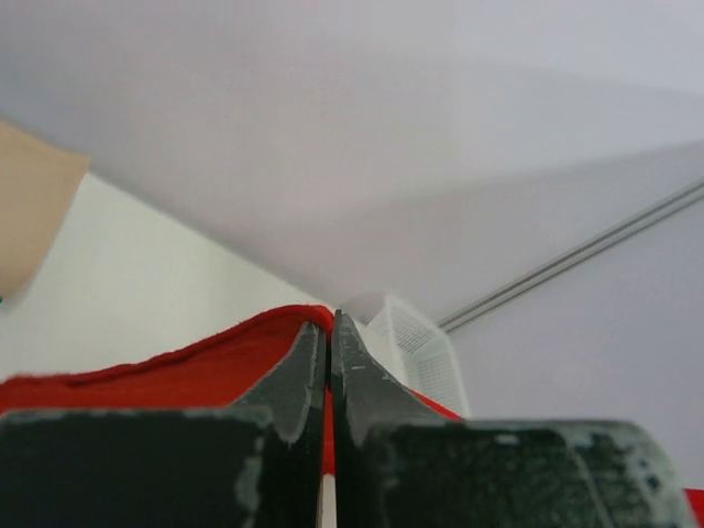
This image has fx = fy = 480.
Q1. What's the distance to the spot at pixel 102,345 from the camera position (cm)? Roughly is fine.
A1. 60

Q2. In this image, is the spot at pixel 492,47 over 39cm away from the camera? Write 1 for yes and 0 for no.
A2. 1

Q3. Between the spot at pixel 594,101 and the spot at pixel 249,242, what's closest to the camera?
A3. spot at pixel 594,101

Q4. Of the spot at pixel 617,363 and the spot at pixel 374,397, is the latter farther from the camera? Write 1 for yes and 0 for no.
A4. 0

